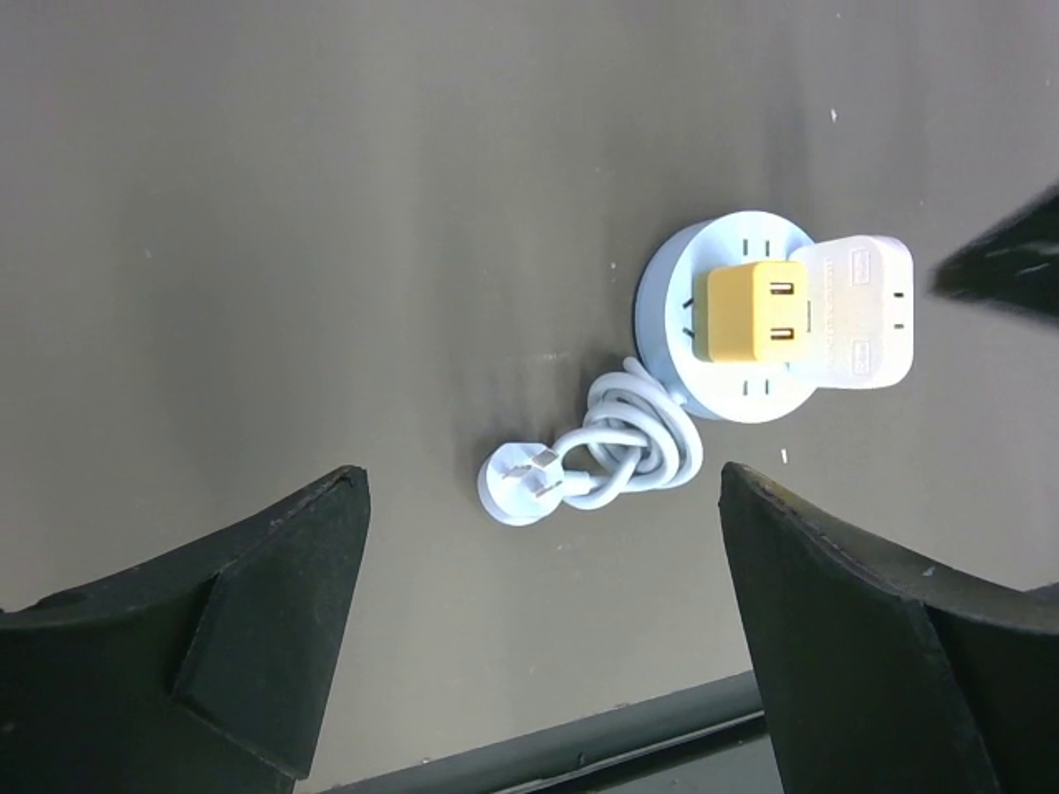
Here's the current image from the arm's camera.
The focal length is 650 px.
- How about the yellow plug located at (x=752, y=306), does it exceed 2 centimeters across?
Options: No | Yes
- Yes
- distance the yellow plug located at (x=752, y=306) and the white plug located at (x=857, y=339)
Options: 5 centimeters | 2 centimeters | 1 centimeter
- 5 centimeters
